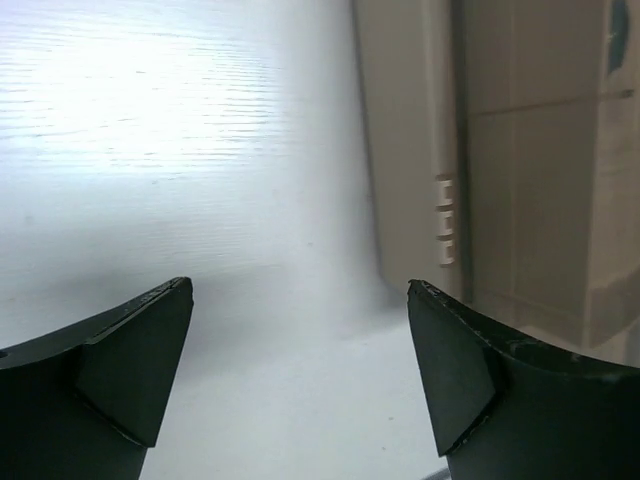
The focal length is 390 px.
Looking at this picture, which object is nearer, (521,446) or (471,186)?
(521,446)

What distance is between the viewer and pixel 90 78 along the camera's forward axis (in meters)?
0.245

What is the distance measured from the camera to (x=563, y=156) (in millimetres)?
193

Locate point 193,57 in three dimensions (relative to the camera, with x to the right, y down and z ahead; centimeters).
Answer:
(-8.2, -12.9, 26.9)

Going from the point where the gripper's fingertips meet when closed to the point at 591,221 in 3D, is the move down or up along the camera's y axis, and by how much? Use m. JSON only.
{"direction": "up", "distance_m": 0.028}

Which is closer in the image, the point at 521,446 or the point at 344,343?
the point at 521,446

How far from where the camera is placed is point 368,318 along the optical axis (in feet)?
1.251

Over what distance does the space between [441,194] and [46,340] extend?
0.220 metres

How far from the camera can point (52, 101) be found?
23.8 cm

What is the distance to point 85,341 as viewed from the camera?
0.280 feet

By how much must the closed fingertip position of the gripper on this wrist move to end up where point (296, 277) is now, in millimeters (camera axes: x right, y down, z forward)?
(-8, 12, 188)

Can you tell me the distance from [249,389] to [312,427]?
0.274 ft

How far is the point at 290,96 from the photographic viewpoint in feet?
1.003

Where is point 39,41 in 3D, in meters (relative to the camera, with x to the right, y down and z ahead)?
(-0.162, -0.120, 0.230)

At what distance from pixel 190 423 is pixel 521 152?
30.8 cm

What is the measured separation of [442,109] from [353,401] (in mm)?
287

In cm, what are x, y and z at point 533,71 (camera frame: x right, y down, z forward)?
(11.2, -8.7, 19.6)

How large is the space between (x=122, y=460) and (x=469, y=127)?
233mm

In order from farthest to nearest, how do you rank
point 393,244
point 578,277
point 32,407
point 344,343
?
1. point 344,343
2. point 393,244
3. point 578,277
4. point 32,407

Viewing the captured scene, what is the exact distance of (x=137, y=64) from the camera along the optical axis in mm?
255

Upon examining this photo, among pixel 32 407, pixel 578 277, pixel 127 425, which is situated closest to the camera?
pixel 32 407

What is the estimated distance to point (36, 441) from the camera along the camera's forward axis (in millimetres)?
69

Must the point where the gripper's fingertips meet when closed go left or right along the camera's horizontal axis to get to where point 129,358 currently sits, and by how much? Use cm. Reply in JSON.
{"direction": "left", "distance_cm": 4.2}

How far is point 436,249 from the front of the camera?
0.854 feet

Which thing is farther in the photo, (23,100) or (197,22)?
(197,22)

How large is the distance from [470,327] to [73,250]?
0.841ft

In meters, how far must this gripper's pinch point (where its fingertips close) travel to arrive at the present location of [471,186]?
0.150
